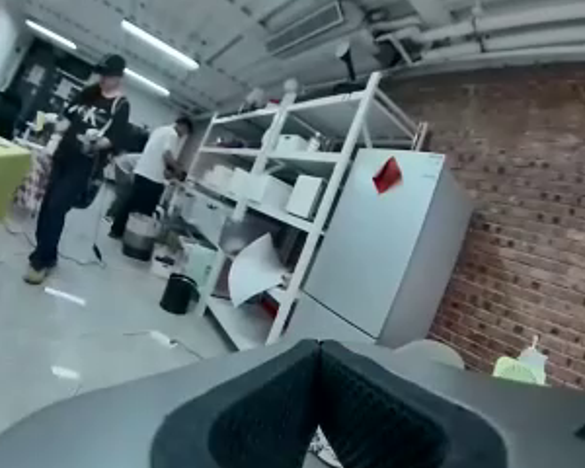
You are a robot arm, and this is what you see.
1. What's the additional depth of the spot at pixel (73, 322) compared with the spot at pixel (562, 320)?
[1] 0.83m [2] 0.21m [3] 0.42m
[3]
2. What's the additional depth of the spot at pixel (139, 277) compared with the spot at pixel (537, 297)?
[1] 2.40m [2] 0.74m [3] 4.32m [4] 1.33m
[4]
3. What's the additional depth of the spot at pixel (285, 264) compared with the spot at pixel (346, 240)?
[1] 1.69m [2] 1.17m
[2]
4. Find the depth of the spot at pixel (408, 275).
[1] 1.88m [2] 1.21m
[2]
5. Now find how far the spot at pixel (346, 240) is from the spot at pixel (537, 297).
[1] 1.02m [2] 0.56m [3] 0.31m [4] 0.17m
[1]
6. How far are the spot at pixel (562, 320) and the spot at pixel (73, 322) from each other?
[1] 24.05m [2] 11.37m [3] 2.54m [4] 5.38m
[3]
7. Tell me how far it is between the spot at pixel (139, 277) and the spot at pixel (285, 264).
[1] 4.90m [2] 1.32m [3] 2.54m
[2]
